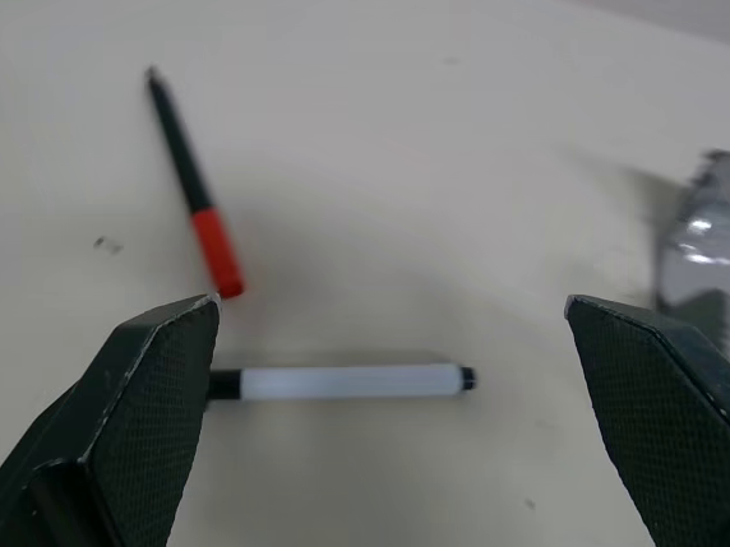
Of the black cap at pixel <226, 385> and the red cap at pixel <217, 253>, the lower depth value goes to the black cap.
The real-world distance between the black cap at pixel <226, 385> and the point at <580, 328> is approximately 0.10 m.
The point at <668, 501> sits 0.07 m from the camera.
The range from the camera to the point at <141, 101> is 0.24 m.
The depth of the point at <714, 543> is 0.06 m.
